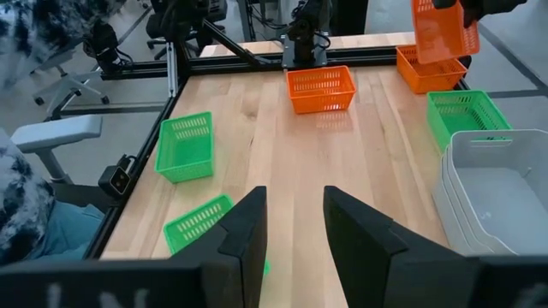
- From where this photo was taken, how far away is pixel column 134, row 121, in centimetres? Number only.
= 199.7
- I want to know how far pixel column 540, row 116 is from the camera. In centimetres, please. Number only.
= 159.2
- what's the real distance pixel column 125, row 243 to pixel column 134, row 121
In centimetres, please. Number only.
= 172.7
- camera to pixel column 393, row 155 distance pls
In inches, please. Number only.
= 22.1
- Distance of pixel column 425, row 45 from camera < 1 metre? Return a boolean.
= true
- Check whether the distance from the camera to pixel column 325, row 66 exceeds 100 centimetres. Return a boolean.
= false
